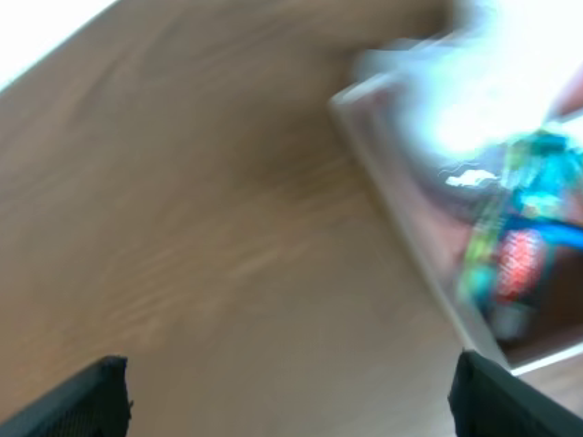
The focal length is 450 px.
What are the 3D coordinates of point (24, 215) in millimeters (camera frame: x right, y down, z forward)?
(-279, -3, 454)

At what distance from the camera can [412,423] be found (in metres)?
0.322

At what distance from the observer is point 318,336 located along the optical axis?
35.2 cm

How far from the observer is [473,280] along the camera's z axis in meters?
0.330

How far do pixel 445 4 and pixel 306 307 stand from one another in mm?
282

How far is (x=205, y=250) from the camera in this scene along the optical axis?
0.392 meters

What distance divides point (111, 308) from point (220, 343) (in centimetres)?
11.3

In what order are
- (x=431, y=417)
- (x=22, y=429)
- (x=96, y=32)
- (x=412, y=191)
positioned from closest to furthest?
(x=22, y=429) < (x=431, y=417) < (x=412, y=191) < (x=96, y=32)

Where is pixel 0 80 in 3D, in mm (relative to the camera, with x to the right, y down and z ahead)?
(-337, -160, 503)

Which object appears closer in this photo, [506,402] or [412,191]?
[506,402]

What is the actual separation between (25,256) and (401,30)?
42.1cm

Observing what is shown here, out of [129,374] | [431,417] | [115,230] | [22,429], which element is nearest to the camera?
[22,429]

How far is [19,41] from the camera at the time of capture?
0.478 m

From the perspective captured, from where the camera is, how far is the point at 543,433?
0.063 meters

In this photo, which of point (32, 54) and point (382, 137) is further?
point (32, 54)

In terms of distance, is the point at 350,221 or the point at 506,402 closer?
the point at 506,402

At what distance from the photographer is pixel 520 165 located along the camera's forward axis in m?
0.334

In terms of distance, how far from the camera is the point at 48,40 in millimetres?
492

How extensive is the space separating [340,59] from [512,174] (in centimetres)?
17.4

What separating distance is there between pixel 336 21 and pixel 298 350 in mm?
291

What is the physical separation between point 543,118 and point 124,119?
37.6 centimetres

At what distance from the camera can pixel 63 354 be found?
408mm

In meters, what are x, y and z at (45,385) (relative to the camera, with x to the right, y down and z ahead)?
(-0.229, 0.156, 0.406)
